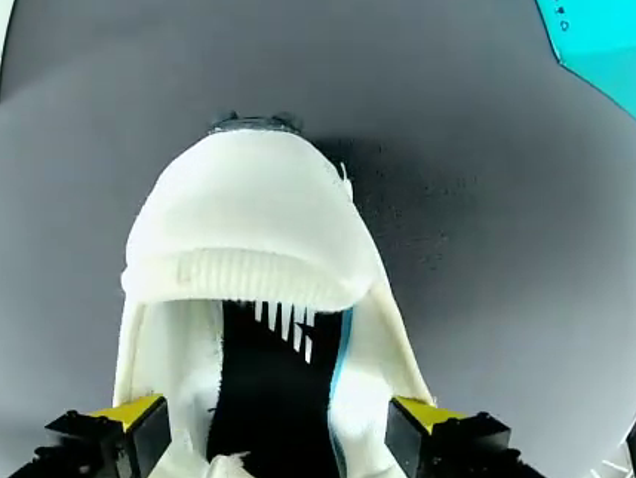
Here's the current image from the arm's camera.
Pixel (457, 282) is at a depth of 18.1 centimetres.
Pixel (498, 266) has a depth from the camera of 18.4 centimetres.
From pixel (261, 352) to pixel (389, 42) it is 17.9 centimetres.
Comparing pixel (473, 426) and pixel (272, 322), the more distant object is pixel (272, 322).
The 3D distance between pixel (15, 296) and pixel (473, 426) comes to 26.5 centimetres.
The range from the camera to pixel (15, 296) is 13.7 centimetres.
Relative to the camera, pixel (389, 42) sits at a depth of 14.9 centimetres.
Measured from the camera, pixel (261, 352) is 13.5 centimetres away.
